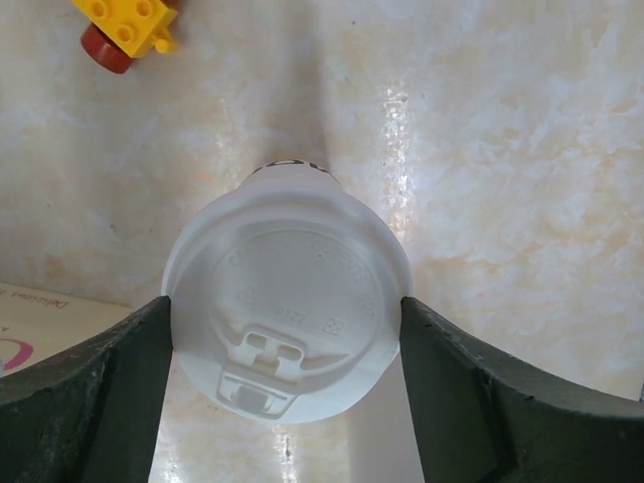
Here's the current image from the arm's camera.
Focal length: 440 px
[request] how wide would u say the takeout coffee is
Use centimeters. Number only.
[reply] 8.1
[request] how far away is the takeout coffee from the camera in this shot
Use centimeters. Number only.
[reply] 14.2
